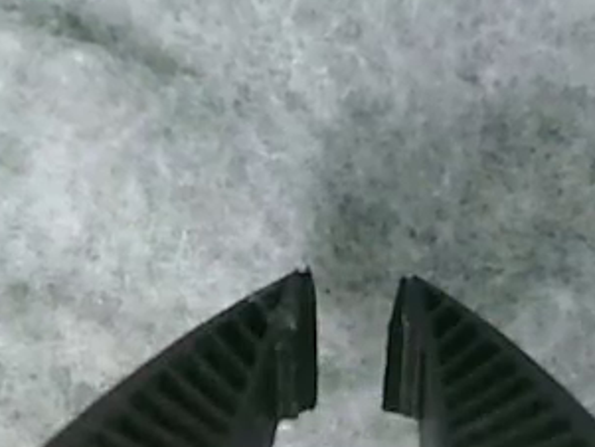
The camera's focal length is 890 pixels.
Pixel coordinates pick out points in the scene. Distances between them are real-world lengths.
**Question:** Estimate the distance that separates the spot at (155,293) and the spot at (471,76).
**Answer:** 55 mm or so.

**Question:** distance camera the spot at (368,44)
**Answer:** About 120 mm.

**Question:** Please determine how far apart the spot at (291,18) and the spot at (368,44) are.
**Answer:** ~11 mm

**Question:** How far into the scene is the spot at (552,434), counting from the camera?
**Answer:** 94 mm or so.

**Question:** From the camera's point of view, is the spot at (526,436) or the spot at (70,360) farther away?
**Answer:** The spot at (70,360) sits farther back.

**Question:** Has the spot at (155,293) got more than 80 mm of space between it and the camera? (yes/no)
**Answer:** Yes.

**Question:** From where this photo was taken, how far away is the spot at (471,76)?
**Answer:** It's 120 mm away.

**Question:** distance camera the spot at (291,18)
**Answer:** Around 120 mm.

